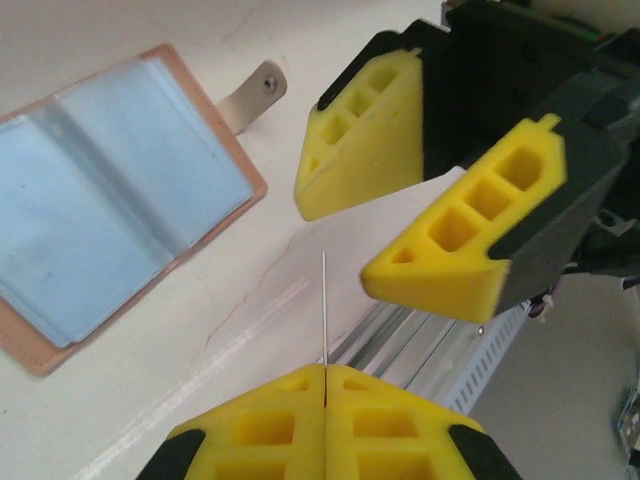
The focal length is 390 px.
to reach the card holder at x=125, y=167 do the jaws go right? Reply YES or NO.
NO

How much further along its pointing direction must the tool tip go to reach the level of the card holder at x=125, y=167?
0.128 m or so.

